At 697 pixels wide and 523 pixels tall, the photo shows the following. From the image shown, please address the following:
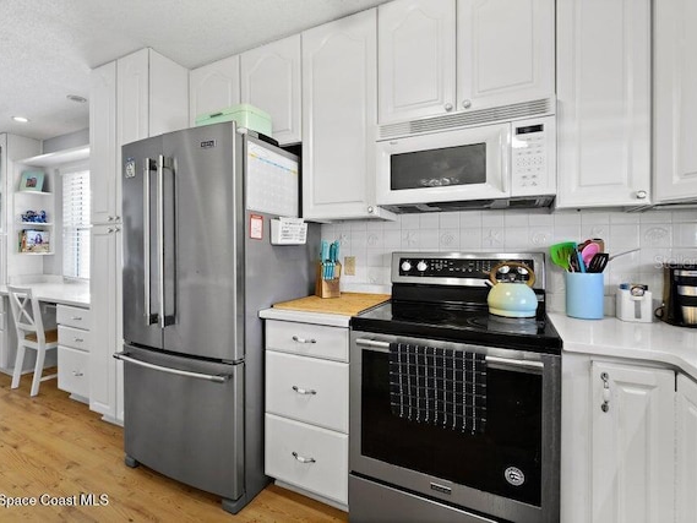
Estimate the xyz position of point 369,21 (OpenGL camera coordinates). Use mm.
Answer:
(106, 1250, -1843)

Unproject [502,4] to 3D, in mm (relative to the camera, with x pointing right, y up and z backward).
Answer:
(668, 1118, -1555)

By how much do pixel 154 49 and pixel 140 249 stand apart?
4.45 feet

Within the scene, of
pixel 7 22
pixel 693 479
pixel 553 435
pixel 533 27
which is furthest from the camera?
pixel 7 22

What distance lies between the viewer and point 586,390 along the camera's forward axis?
1215 mm

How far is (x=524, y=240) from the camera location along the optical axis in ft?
6.04

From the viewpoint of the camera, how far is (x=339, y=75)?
6.22ft

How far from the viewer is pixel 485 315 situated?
1649 mm

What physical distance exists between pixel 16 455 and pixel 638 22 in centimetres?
376

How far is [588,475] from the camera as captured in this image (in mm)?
1211

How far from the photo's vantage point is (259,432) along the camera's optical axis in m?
1.73

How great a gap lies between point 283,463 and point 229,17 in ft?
7.66

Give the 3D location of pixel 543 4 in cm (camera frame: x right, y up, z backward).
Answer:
(81, 107, -149)

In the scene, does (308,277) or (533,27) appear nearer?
(533,27)

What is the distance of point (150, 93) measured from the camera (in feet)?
7.23

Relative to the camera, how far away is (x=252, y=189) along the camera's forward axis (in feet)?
5.46

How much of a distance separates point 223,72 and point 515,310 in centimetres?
223

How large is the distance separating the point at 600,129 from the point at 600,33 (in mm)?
375

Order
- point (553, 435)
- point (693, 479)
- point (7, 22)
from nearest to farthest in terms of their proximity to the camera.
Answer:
point (693, 479), point (553, 435), point (7, 22)

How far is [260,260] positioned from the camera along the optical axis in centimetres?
171

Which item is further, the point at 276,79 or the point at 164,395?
the point at 276,79

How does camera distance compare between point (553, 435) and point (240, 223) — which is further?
point (240, 223)

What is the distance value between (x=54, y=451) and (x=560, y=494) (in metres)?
2.67
